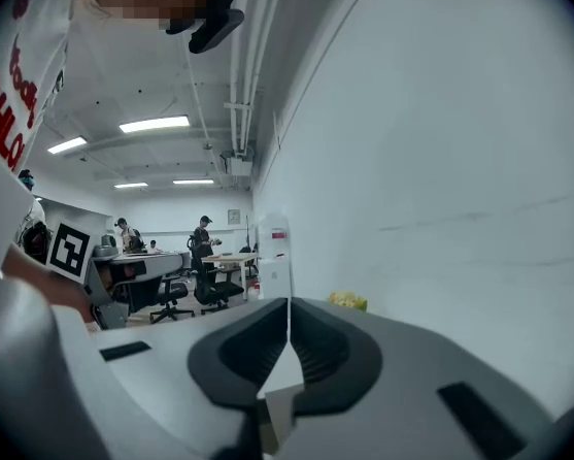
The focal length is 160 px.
* **pixel x=386, y=140 / pixel x=366, y=176 distance (cm):** 13.9
* **camera distance pixel x=288, y=107 minus pixel x=402, y=126 (cm):** 85.1
* **nearer to lens (pixel x=366, y=176 / pixel x=234, y=261):** pixel x=366, y=176
* **depth at pixel x=386, y=140 (cm):** 37.6
